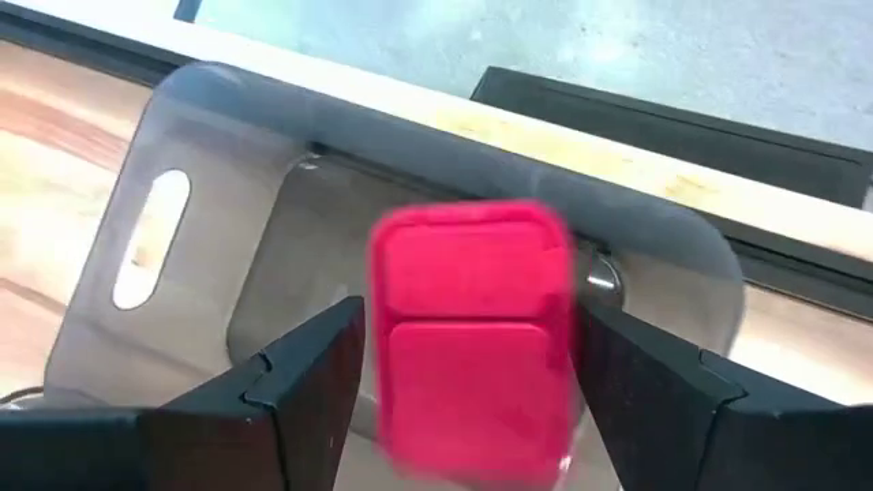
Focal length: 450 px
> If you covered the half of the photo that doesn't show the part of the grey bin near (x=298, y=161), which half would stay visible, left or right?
left
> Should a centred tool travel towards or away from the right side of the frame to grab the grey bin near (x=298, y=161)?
away from
